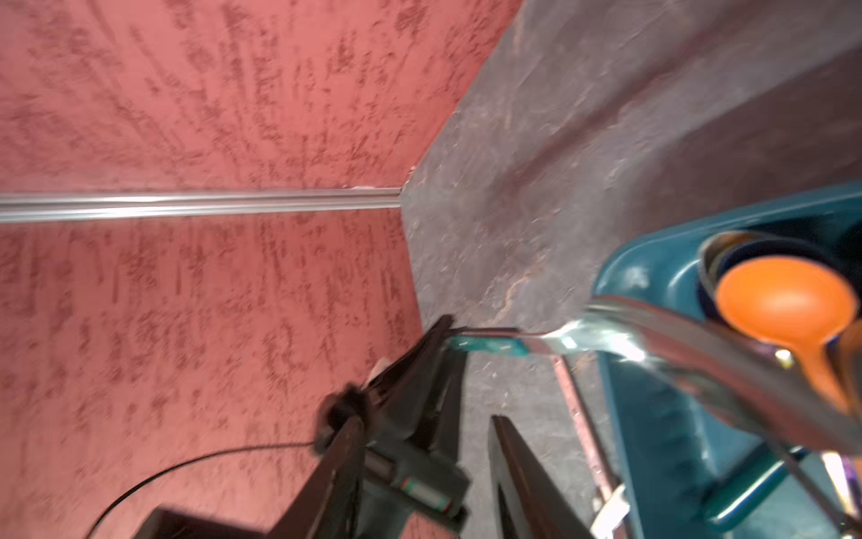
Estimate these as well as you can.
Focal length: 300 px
<question>Distance between end-effector fingertips and the orange spoon near (x=782, y=298)? Reply in plain English.</question>
<answer>It's 16.9 centimeters.</answer>
